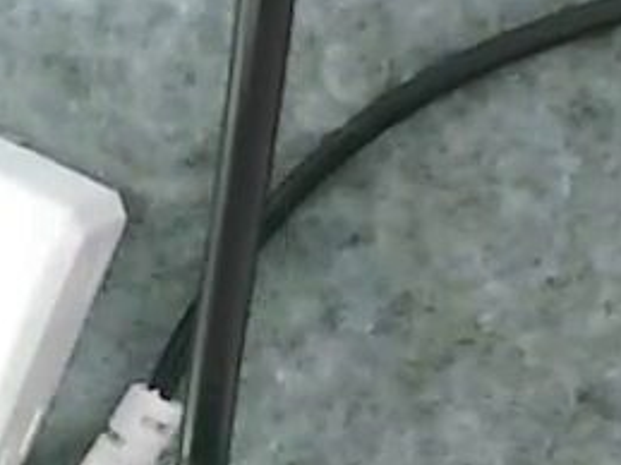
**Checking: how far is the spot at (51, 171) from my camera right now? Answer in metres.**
Approximately 0.121 m.

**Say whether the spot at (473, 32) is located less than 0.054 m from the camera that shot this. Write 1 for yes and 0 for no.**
0

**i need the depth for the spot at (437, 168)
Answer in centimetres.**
Its depth is about 13.2 cm.

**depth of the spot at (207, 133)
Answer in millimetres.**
Depth: 133 mm.

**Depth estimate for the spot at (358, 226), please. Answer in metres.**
Roughly 0.133 m.

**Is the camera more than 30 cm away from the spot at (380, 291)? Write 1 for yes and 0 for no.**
0

